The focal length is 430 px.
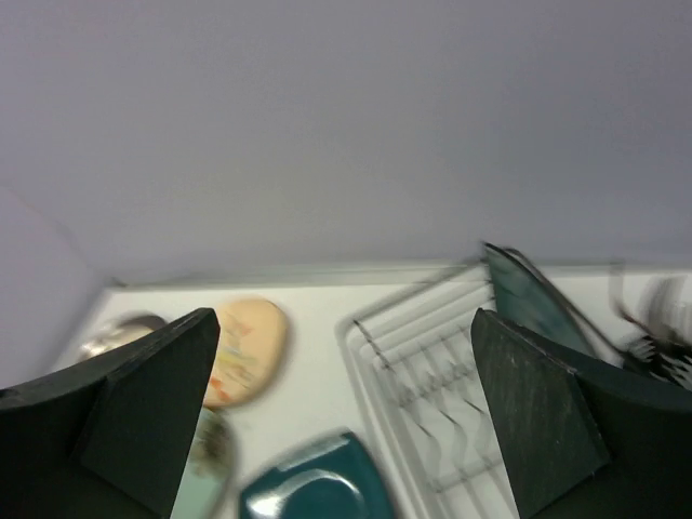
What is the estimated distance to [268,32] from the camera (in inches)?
18.56

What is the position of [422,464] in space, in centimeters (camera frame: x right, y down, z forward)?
(9.5, 24.6, 50.5)

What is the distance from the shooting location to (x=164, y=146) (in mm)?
640

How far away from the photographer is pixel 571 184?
1.752ft

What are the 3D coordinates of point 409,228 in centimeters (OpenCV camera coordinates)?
(10.4, -4.5, 66.1)

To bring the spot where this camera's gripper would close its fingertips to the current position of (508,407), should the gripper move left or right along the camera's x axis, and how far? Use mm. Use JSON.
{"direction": "right", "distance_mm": 45}

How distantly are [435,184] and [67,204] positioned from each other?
27.37 inches

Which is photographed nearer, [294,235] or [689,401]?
[689,401]

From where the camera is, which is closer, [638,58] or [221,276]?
[638,58]

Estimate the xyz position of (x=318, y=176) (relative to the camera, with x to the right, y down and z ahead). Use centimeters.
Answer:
(-3.5, -11.8, 62.0)

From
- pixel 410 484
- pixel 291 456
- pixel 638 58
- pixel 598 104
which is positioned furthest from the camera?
pixel 291 456

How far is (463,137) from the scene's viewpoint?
518 mm

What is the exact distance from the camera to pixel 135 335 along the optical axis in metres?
0.819

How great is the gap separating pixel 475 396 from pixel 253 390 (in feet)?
1.054

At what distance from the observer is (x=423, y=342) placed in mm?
615

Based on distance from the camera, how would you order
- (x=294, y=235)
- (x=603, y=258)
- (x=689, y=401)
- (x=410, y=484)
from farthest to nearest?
1. (x=294, y=235)
2. (x=603, y=258)
3. (x=410, y=484)
4. (x=689, y=401)

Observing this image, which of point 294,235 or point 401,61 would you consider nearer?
point 401,61

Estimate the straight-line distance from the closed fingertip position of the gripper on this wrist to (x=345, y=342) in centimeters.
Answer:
52.5

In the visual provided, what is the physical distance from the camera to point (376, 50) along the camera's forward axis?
0.460 meters

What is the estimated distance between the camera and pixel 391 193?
611 mm

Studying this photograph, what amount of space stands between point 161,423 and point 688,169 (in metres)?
0.600

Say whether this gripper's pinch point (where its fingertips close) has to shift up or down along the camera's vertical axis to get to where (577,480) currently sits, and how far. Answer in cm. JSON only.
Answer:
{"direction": "down", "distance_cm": 2.2}

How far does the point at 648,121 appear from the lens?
1.484 ft

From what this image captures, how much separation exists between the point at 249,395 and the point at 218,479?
0.120 meters

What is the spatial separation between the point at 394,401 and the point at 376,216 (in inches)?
10.62

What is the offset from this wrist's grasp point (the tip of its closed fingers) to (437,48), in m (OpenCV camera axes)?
(0.100, -0.241, 0.295)
